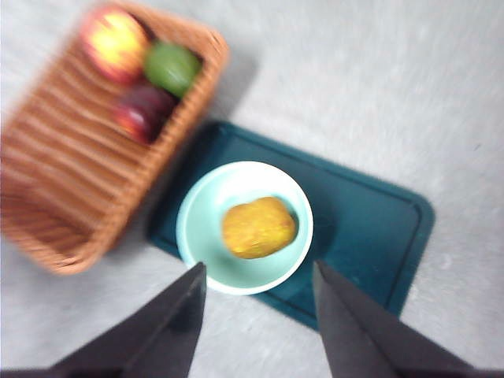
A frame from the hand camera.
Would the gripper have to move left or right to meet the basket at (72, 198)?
Confirmed: left.
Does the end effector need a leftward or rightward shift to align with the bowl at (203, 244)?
Left, no doubt.
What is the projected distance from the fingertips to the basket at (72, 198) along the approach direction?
10.7 inches.
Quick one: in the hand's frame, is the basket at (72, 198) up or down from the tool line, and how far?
It's 3.4 inches down in the gripper's frame.
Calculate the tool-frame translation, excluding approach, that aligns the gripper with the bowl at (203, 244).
Move the gripper 2.1 inches left and 4.1 inches down.
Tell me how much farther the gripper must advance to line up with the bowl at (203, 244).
The bowl at (203, 244): 7.7 inches.
